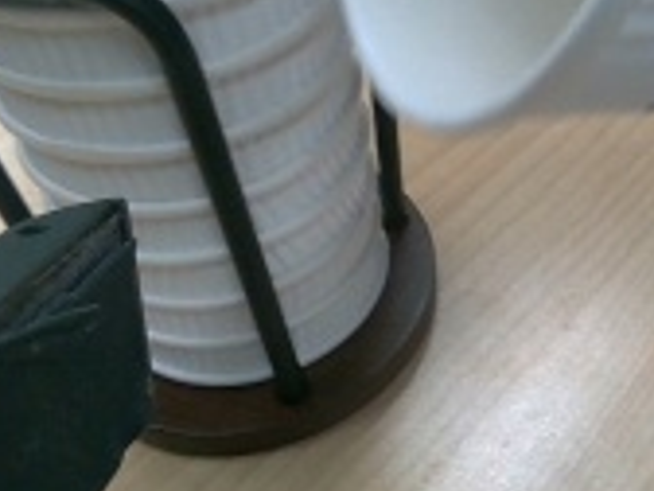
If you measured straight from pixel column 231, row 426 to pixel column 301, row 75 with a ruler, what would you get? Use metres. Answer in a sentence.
The Euclidean distance from pixel column 231, row 426 to pixel column 301, row 75 measures 0.091 meters.

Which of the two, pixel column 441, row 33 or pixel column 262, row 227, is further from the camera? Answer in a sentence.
For pixel column 441, row 33 versus pixel column 262, row 227, the deeper object is pixel column 262, row 227.

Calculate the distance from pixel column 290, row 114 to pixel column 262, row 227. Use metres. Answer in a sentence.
The Euclidean distance from pixel column 290, row 114 to pixel column 262, row 227 measures 0.027 meters.

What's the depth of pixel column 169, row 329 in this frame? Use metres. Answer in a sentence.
The distance between the lens and pixel column 169, row 329 is 0.209 meters.

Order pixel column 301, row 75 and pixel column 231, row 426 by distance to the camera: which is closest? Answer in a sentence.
Depth-wise, of pixel column 301, row 75 and pixel column 231, row 426, the nearer is pixel column 301, row 75.

